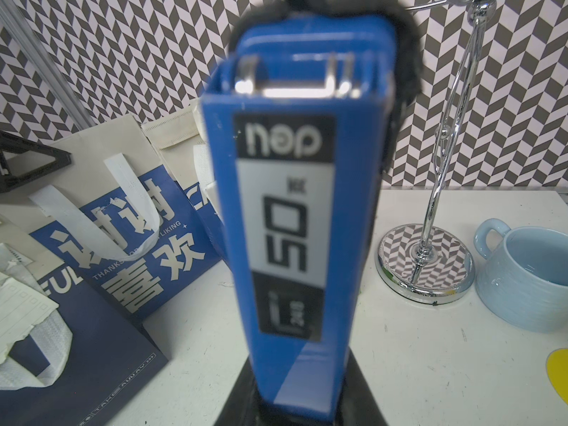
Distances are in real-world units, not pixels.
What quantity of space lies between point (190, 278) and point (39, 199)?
231mm

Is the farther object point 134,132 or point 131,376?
point 134,132

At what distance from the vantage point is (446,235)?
402 mm

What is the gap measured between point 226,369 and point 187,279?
169 millimetres

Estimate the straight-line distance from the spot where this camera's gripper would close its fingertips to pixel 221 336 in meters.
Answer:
0.306

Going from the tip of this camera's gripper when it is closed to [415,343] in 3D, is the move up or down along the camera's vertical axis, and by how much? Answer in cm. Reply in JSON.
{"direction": "down", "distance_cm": 10.8}

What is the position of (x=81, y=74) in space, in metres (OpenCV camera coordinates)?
(-0.501, -0.319, 0.597)

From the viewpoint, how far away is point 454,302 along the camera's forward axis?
34.2 cm

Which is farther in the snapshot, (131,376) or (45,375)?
(131,376)

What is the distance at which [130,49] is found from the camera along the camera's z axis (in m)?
0.525

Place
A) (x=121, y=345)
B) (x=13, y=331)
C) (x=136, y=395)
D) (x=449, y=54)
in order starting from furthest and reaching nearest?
(x=449, y=54)
(x=136, y=395)
(x=121, y=345)
(x=13, y=331)

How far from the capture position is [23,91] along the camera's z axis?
1.858ft

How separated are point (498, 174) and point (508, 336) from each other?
12.70 inches

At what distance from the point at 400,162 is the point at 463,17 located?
233mm

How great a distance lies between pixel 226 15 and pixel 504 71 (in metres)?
0.479

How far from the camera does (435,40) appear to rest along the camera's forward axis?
0.394m

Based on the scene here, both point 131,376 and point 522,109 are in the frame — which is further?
point 522,109

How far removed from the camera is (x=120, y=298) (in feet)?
1.182

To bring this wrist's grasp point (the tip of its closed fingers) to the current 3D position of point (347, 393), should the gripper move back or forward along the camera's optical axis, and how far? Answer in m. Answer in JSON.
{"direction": "back", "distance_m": 0.026}

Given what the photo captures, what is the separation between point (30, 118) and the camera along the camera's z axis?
23.09 inches

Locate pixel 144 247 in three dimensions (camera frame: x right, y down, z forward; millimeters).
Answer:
(-217, 52, 368)

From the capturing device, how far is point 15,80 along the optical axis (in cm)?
55.4

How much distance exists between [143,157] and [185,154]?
0.064 meters

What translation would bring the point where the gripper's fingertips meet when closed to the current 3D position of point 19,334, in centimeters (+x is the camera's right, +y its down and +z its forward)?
(-25.5, 5.3, 12.8)

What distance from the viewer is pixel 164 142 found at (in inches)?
12.73

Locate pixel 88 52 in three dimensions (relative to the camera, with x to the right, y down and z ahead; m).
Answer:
(-0.450, -0.342, 0.556)

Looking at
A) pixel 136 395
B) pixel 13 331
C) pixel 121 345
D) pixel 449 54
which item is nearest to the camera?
pixel 13 331
